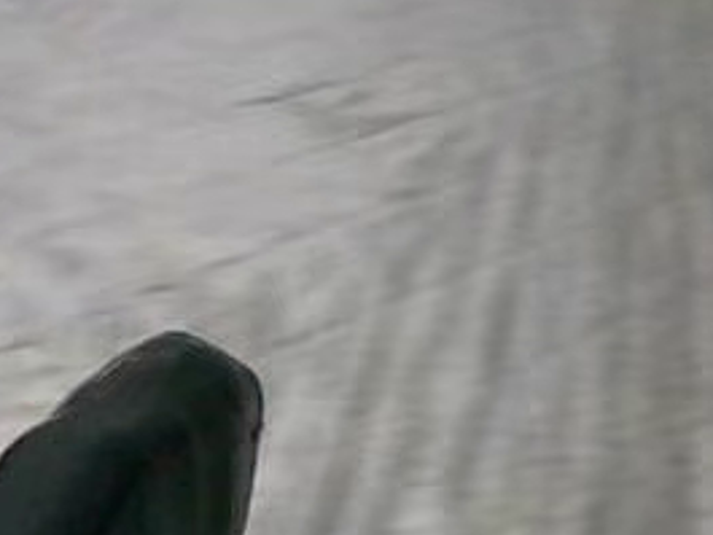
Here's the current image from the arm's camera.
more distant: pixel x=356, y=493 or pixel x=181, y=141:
pixel x=181, y=141
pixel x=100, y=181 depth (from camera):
0.85 meters
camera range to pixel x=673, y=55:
1.01 meters
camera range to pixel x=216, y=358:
0.10 meters
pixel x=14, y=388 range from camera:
0.67 meters
